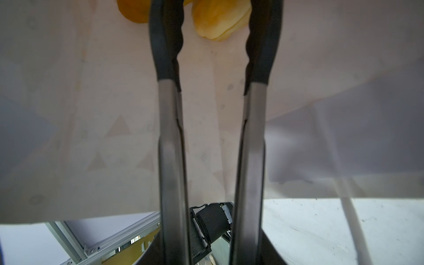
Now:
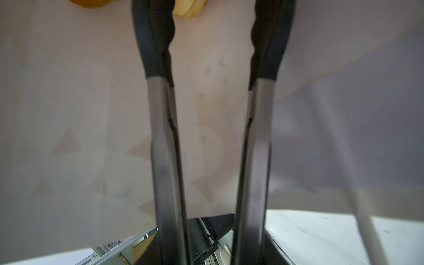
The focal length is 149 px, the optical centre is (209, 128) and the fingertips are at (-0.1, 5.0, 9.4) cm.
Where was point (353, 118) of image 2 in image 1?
[343, 129]
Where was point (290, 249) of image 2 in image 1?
[282, 249]
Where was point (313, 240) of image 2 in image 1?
[303, 237]
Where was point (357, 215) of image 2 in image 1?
[343, 203]
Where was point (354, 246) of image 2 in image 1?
[338, 236]
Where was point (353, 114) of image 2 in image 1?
[344, 125]
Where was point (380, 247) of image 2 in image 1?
[360, 233]
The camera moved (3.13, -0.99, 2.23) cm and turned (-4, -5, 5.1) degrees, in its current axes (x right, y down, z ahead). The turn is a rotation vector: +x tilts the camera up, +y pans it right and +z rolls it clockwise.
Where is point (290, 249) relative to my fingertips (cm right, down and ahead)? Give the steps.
Same point in image 1: (282, 249)
Lens distortion: small
Without the rotation = (282, 249) rotated by (4, 5, -5.1) degrees = (305, 231)
Disparity in y = 231 − 249 = -18 px
Pixels from centre = 231 − 128 = 103 px
Depth = (focal length × move down − pixels from centre × move ahead) / disparity = (149 × (-0.99) − 103 × 2.23) / (-18) = (-147.51 − 229.69) / (-18) = -377.2 / (-18) = 21.0 cm
Right of the camera ≈ 11.5 cm
Down from the camera ≈ 16.0 cm
Offset = (right, down, depth) − fingertips = (11.5, 16.0, 21.0) − (-0.1, 5.0, 9.4) = (11.6, 11.0, 11.6) cm
Is that point where the fingertips would close? no
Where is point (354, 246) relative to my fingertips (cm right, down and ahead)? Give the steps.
Same point in image 1: (338, 236)
Lens distortion: small
Without the rotation = (338, 236) rotated by (4, 5, -5.1) degrees = (365, 217)
Disparity in y = 217 − 246 = -29 px
Pixels from centre = 217 − 128 = 89 px
Depth = (focal length × move down − pixels from centre × move ahead) / disparity = (149 × (-0.99) − 89 × 2.23) / (-29) = (-147.51 − 198.47) / (-29) = -345.98 / (-29) = 11.9 cm
Right of the camera ≈ 11.6 cm
Down from the camera ≈ 8.8 cm
Offset = (right, down, depth) − fingertips = (11.6, 8.8, 11.9) − (-0.1, 5.0, 9.4) = (11.7, 3.8, 2.5) cm
Is that point where the fingertips would close? no
